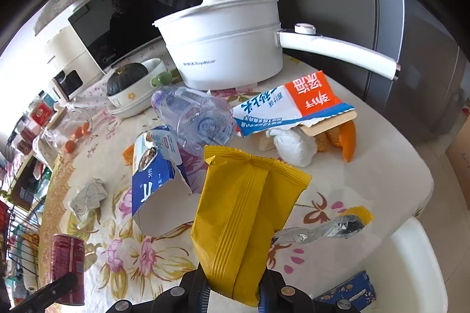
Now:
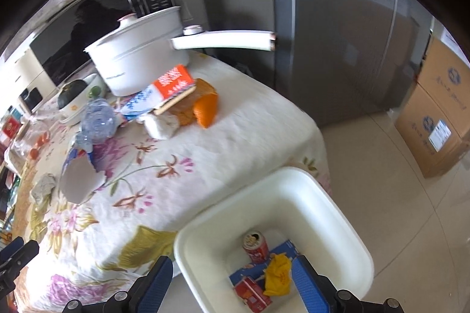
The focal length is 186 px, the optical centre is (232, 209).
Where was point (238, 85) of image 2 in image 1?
[358, 109]
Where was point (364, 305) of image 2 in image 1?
on the gripper
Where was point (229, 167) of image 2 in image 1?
[384, 221]
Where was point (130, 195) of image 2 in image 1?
hidden
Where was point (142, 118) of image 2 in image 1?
[275, 132]
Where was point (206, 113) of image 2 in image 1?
[349, 144]
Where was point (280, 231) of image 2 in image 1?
hidden
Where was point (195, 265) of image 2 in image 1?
out of view
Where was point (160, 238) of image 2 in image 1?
hidden
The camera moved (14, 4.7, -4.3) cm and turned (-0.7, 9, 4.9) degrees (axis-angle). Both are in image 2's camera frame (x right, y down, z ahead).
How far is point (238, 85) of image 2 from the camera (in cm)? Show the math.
In image 1: (358, 109)
Lens distortion: too large to triangulate
Depth by eye ≈ 28.6 cm
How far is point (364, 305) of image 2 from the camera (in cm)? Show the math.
In image 1: it moves with the camera, so can't triangulate
Depth by eye ≈ 6.3 cm
